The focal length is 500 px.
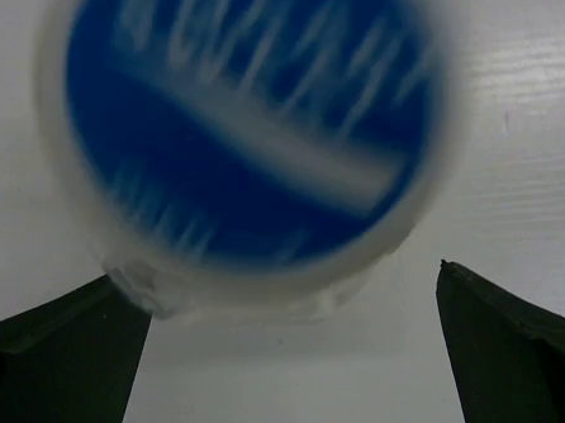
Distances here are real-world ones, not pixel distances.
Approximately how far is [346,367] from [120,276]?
16.3cm

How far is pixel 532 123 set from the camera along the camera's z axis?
0.220m

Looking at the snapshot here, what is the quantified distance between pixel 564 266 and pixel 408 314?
78mm

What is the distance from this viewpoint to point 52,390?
0.315 feet

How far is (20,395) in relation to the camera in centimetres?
8.6

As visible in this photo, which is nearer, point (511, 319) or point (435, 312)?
point (511, 319)

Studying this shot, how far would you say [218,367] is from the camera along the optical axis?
27.5cm

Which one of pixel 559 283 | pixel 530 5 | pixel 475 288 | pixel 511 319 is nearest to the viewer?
pixel 511 319

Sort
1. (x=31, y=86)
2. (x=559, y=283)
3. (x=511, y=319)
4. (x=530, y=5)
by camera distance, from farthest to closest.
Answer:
1. (x=31, y=86)
2. (x=559, y=283)
3. (x=530, y=5)
4. (x=511, y=319)

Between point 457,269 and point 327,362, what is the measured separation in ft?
0.484

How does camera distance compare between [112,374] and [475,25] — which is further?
[475,25]

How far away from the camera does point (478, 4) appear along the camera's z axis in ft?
0.705

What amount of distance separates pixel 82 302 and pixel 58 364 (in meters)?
0.016

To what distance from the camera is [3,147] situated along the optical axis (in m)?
0.273

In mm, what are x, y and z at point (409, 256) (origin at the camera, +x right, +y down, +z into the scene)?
(63, 22, 243)

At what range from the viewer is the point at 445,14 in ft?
0.716

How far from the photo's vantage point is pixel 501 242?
23.3cm

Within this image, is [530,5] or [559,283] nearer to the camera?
[530,5]

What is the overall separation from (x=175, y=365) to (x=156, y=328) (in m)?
0.023

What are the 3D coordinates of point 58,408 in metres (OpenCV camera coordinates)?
(-0.043, 0.038, 0.098)

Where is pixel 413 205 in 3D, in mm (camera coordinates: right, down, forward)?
(64, -3, 238)

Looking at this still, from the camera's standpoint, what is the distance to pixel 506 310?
9.8 centimetres
